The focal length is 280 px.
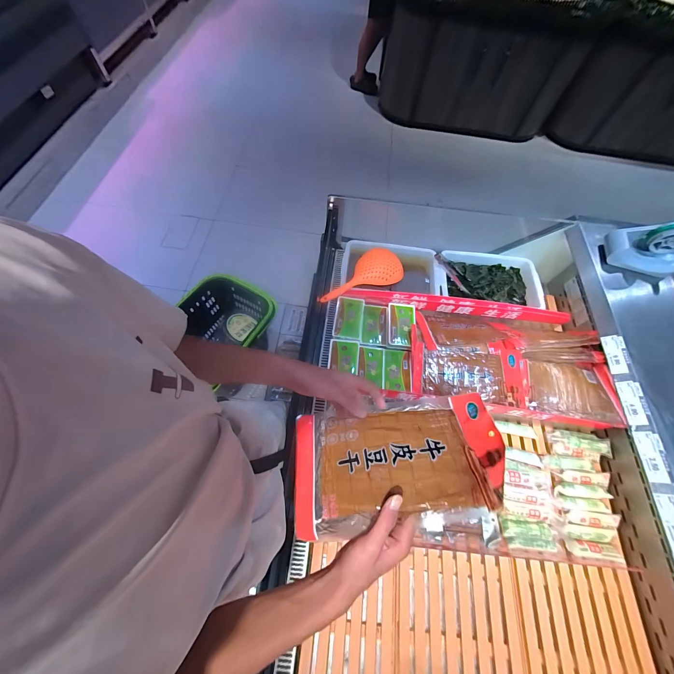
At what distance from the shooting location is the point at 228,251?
2.112 meters

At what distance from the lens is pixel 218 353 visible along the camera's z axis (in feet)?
1.448

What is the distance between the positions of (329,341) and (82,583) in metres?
0.744

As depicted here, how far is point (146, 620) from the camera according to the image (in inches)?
7.38

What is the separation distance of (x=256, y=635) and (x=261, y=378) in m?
0.304

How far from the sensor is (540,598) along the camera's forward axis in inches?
27.88

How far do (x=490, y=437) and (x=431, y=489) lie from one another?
0.105m

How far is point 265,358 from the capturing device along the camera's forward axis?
0.460m

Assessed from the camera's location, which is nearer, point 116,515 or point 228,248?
point 116,515

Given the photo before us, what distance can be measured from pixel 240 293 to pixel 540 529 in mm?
1320

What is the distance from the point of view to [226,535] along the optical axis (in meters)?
0.305

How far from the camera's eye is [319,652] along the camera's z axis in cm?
66.7

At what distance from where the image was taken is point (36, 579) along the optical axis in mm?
135

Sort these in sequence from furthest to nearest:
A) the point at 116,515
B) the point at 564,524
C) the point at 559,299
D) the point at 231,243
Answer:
the point at 231,243
the point at 559,299
the point at 564,524
the point at 116,515

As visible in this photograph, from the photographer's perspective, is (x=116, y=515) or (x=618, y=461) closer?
(x=116, y=515)

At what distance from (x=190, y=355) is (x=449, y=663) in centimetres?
89.5

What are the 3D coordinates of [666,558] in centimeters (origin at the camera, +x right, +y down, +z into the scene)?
(77.6, 52.1, 66.7)

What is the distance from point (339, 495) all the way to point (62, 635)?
0.301m

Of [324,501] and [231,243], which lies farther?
[231,243]

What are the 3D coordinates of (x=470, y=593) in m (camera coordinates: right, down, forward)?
(0.336, 0.642, 0.711)

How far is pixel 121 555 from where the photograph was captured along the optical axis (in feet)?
0.567

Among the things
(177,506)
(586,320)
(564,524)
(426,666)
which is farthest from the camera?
(586,320)

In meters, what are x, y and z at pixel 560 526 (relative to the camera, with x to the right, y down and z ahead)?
(0.573, 0.485, 0.728)
